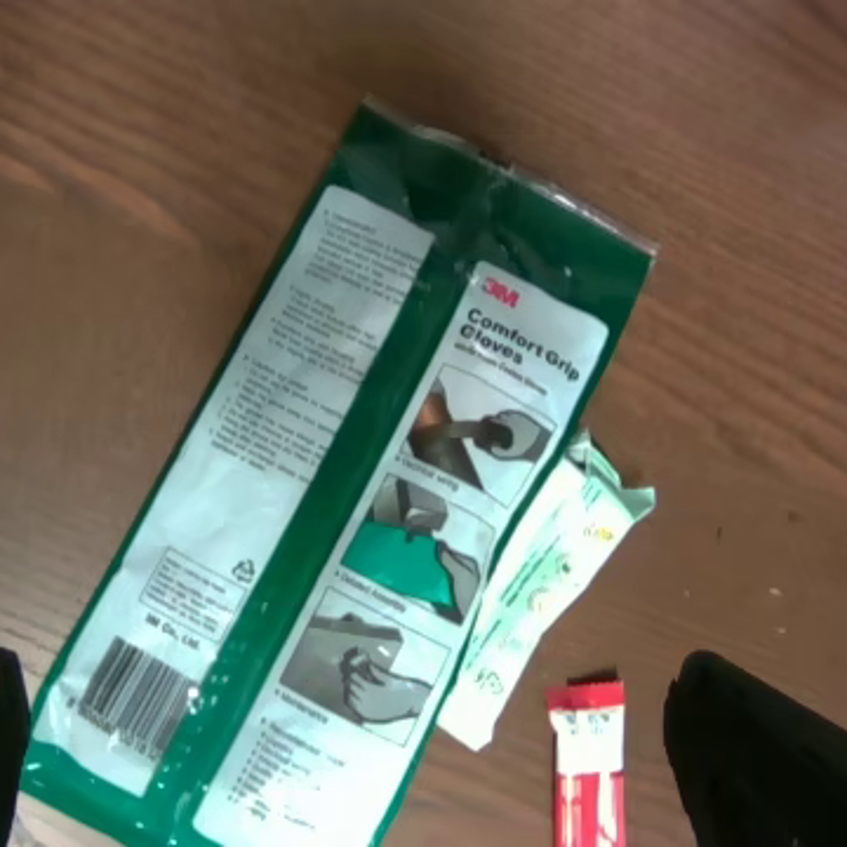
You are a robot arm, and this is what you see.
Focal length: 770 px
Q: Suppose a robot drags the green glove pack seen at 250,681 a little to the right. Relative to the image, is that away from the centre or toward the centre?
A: toward the centre
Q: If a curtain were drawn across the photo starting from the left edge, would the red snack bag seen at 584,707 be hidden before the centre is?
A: no
